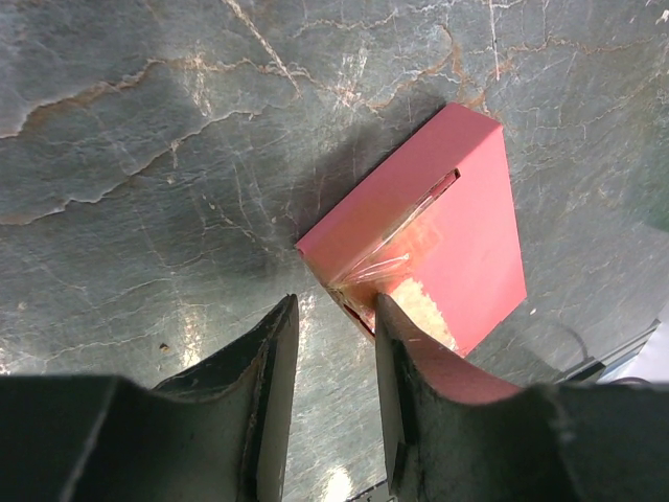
From the viewpoint of this photo, point (320, 296) is 17 centimetres away.
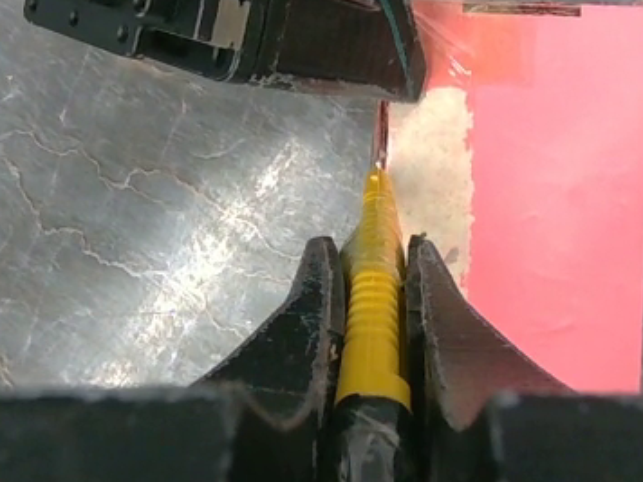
From the viewpoint of this photo, point (335, 212) is 24 centimetres away.
